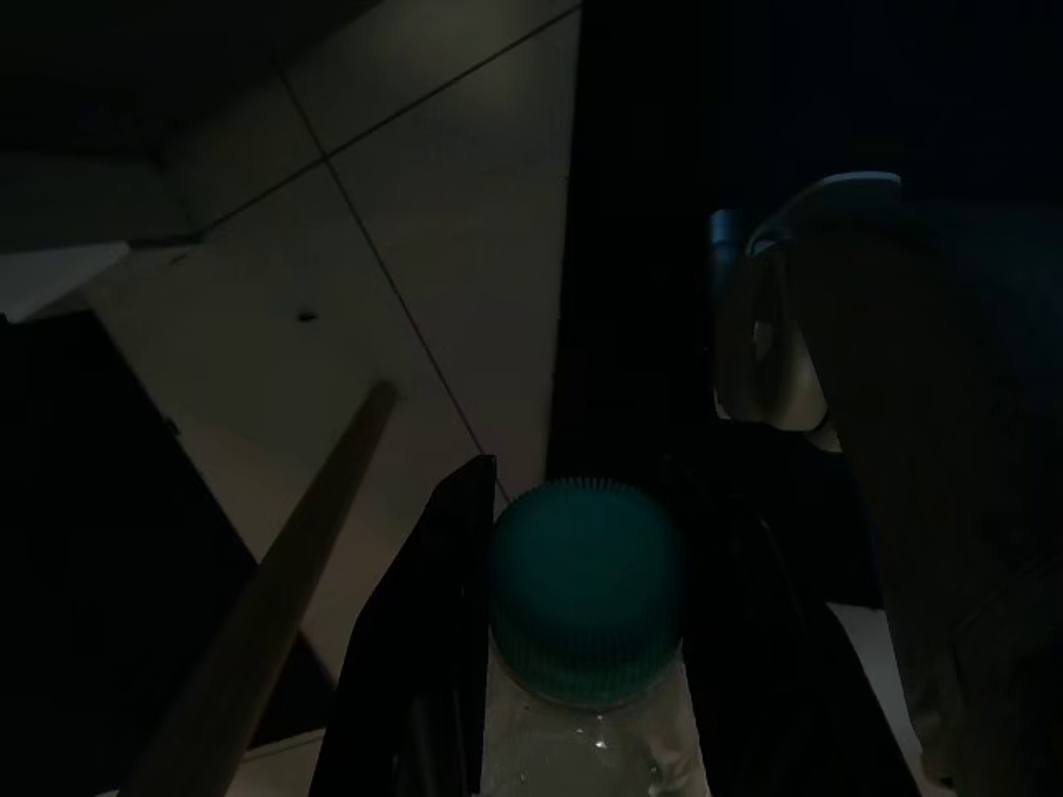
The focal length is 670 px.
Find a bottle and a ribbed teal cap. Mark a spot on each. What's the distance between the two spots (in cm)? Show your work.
Bottle: at (603, 689), depth ≈ 8.0 cm
Ribbed teal cap: at (585, 552), depth ≈ 8.4 cm
Offset in the image plane ≈ 1.6 cm
Depth offset = 8.4 - 8.0 = 0.4 cm
Straight-line distance = √(offset in the image plane² + depth offset²) = √(1.6² + 0.4²) = 1.6 cm
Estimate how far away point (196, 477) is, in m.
0.699
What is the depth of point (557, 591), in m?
0.082
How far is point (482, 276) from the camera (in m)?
0.603
